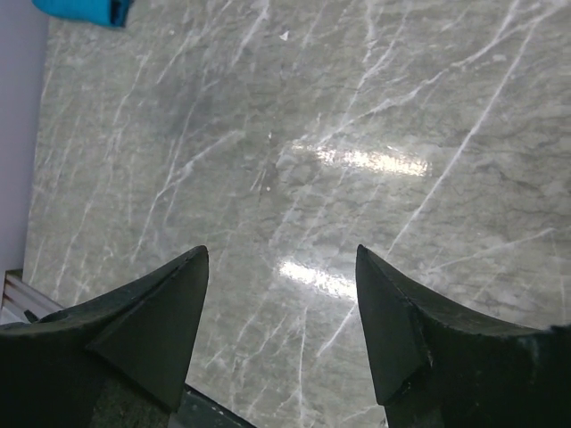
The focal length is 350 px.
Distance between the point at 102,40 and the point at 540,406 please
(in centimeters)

Approx. 64.5 centimeters.

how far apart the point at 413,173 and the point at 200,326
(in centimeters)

Approx. 29.8 centimeters.

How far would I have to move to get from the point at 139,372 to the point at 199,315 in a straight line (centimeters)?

Approx. 5.3 centimeters.

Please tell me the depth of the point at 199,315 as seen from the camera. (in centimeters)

Approx. 13.7 centimeters.

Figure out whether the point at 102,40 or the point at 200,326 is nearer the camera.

The point at 200,326.

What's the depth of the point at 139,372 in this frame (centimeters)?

Approx. 8.4 centimeters.

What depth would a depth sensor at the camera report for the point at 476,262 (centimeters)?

Approx. 27.2 centimeters.

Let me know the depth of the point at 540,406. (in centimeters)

Approx. 4.3 centimeters.

